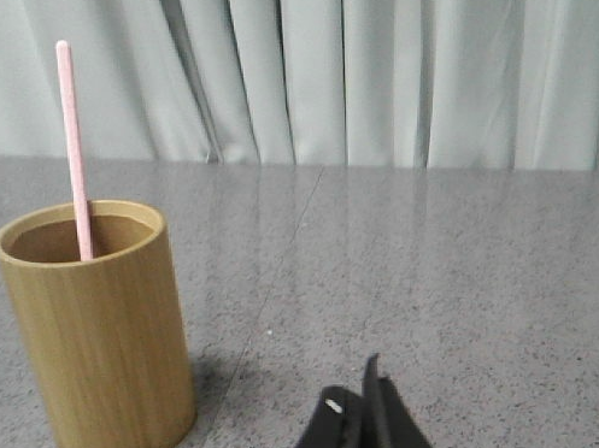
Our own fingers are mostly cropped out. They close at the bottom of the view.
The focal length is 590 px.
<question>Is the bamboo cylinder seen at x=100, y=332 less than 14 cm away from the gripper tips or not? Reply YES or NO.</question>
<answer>NO</answer>
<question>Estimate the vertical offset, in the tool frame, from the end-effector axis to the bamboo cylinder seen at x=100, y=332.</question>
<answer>down by 6.0 cm</answer>
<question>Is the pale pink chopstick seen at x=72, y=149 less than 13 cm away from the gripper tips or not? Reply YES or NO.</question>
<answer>NO</answer>
